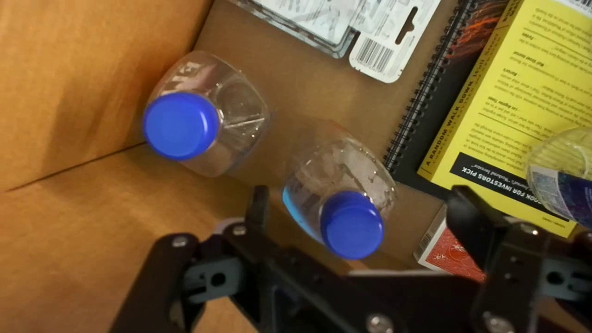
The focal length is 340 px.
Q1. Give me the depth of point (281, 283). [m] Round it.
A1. 0.09 m

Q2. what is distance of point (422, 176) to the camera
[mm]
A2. 313 mm

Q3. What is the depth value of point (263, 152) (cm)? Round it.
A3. 33 cm

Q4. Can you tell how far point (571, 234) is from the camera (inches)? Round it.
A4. 12 in

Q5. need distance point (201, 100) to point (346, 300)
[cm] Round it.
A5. 11 cm

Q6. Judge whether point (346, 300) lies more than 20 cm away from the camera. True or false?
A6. false

